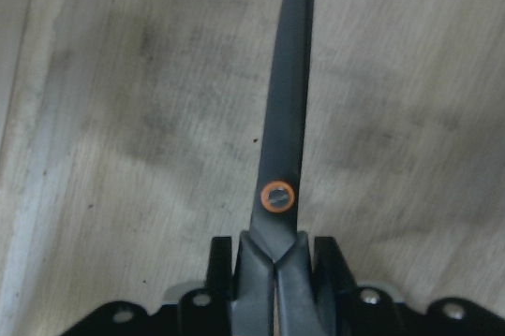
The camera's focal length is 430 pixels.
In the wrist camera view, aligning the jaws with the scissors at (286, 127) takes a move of 0.002 metres to the right and 0.063 metres up.
